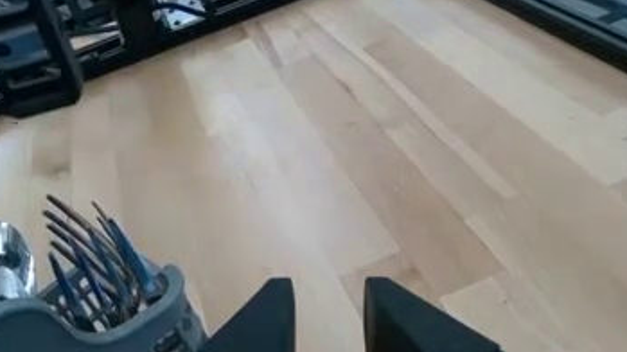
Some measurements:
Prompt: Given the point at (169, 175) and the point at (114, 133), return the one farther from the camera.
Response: point at (114, 133)

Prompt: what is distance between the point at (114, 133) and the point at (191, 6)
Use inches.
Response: 10.1

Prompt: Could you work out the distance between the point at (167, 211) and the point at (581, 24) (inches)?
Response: 15.8

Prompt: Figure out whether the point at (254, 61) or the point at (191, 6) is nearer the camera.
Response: point at (254, 61)

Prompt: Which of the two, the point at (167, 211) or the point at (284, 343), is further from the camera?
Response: point at (167, 211)

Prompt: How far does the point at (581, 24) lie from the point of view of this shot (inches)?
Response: 21.5

